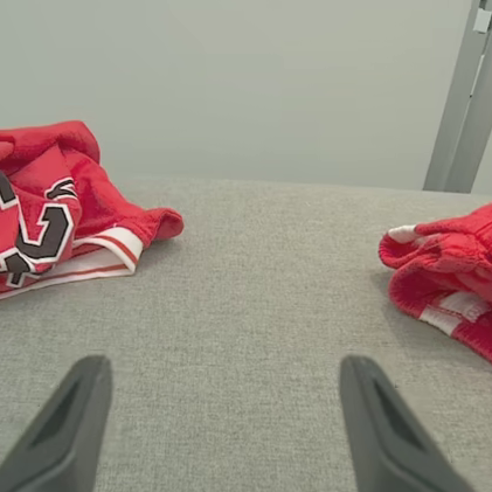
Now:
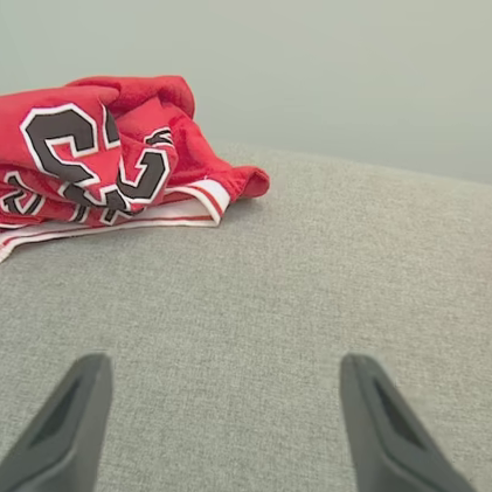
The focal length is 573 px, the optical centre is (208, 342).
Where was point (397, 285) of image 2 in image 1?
[323, 315]
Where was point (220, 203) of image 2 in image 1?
[132, 251]
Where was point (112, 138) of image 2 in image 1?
[7, 197]
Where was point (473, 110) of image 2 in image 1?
[388, 113]
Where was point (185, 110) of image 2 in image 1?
[89, 155]
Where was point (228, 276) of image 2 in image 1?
[146, 329]
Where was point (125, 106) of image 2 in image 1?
[23, 159]
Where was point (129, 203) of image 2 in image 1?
[33, 265]
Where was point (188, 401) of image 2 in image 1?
[110, 479]
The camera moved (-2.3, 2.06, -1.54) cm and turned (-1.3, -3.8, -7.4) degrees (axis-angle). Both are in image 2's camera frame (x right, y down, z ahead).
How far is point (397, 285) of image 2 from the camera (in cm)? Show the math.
Same point in image 1: (323, 315)
Lens distortion: small
Without the rotation = (323, 315) rotated by (1.3, 3.8, 7.4) degrees = (367, 319)
Disparity in y = 319 - 285 = 34 px
Pixels from centre = 319 - 342 = -23 px
Depth = (focal length * move down - pixels from centre * move ahead) / disparity = (573 * 2.06 - (-23) * (-1.54)) / 34 = (1180.38 - 35.42) / 34 = 1144.96 / 34 = 33.7 cm
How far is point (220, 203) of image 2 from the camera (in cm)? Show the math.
Same point in image 1: (132, 251)
Lens distortion: small
Without the rotation = (132, 251) rotated by (1.3, 3.8, 7.4) degrees = (183, 232)
Disparity in x = 183 - 220 = -37 px
Pixels from centre = 183 - 208 = -25 px
Depth = (focal length * move right - pixels from centre * move ahead) / disparity = (573 * (-2.3) - (-25) * (-1.54)) / (-37) = (-1317.9 - 38.5) / (-37) = -1356.4 / (-37) = 36.7 cm
